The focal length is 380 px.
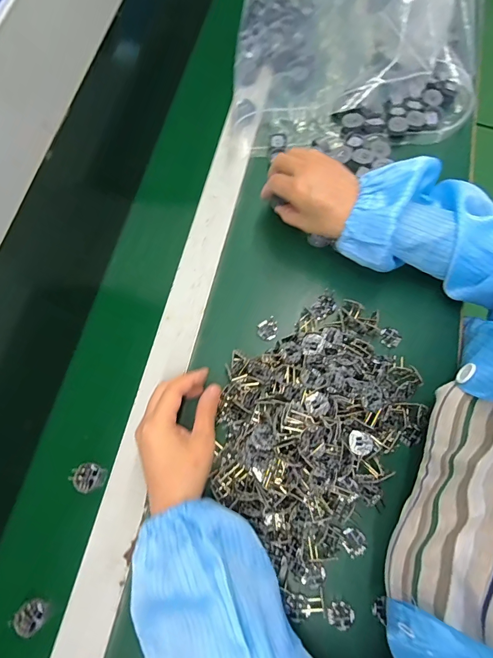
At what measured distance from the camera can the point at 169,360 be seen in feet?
1.455

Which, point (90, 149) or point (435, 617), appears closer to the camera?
point (435, 617)

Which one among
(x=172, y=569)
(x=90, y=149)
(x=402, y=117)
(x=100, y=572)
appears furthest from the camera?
(x=90, y=149)

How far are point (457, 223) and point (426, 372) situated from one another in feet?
0.549

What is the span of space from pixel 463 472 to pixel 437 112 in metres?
0.486

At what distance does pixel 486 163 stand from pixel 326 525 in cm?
146.1

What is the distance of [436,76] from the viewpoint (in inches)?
21.59

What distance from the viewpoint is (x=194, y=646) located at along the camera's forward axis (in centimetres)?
28.8

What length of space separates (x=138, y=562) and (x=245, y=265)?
366 millimetres

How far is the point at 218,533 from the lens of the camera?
30.6 cm

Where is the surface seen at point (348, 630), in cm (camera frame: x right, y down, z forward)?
(9.3, 27.4, 34.4)

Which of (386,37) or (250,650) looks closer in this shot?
(250,650)

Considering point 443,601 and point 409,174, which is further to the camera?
point 409,174

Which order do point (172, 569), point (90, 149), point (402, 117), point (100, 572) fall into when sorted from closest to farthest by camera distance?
point (172, 569) < point (100, 572) < point (402, 117) < point (90, 149)

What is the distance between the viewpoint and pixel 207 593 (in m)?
0.279

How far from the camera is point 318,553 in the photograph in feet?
1.190

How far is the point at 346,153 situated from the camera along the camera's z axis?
504mm

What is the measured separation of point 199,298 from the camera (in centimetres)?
46.1

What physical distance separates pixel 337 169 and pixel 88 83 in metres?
0.480

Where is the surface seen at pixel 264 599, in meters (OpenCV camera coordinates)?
(0.015, 0.219, 0.306)

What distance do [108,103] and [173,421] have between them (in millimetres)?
594

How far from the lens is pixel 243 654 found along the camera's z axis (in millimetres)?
266

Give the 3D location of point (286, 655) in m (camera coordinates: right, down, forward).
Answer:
(0.031, 0.252, 0.292)
